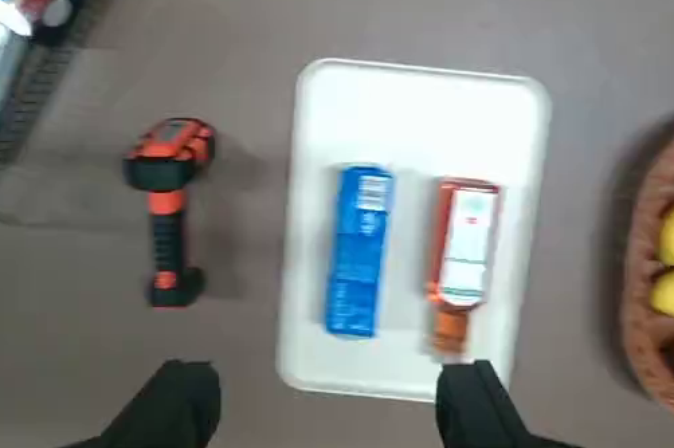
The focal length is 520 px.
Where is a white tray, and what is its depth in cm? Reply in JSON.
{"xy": [412, 112], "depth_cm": 55.9}
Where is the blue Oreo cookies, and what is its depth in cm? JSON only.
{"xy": [359, 250], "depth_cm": 52.8}
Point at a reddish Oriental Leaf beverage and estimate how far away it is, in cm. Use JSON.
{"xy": [465, 258], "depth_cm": 52.4}
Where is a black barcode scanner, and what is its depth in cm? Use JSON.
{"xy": [168, 212], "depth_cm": 50.0}
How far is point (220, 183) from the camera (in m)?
0.58
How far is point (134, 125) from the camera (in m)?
0.57
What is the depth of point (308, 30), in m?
0.55
